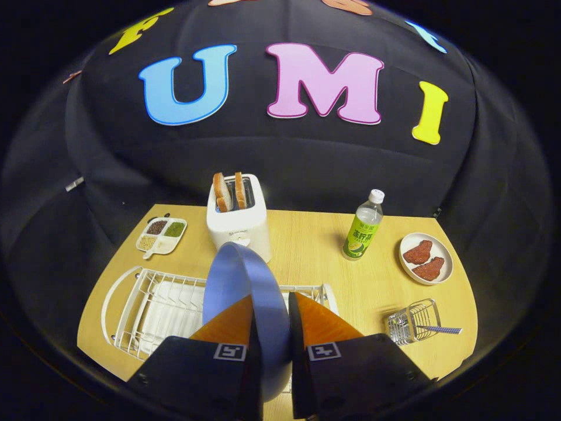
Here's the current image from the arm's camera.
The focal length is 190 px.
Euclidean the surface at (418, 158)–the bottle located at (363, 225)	19.0 inches
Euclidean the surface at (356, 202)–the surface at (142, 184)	32.6 inches
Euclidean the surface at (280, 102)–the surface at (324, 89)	5.2 inches
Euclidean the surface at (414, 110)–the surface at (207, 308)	32.1 inches
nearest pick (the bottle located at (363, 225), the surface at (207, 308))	the surface at (207, 308)
